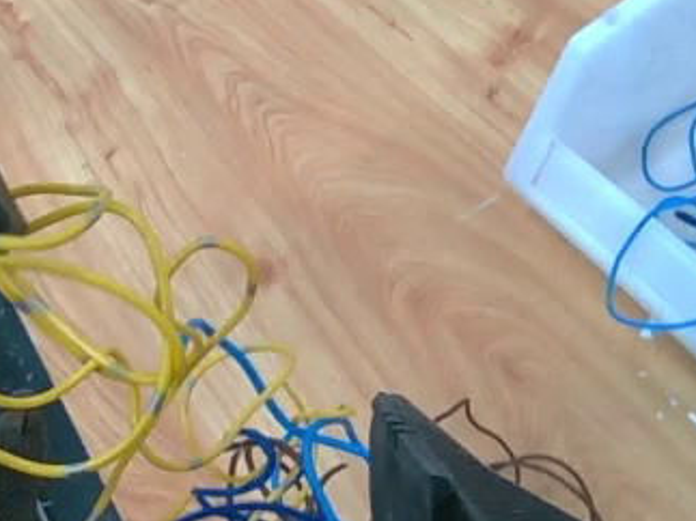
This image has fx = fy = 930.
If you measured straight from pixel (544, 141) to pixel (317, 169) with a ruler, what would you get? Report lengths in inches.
about 4.9 in
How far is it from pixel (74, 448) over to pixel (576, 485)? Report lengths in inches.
about 8.9 in
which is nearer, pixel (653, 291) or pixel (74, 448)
pixel (653, 291)
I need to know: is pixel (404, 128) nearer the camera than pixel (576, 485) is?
no
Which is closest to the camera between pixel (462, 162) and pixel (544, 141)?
pixel (544, 141)
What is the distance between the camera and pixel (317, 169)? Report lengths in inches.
about 18.4 in
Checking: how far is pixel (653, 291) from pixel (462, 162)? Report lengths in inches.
about 4.9 in
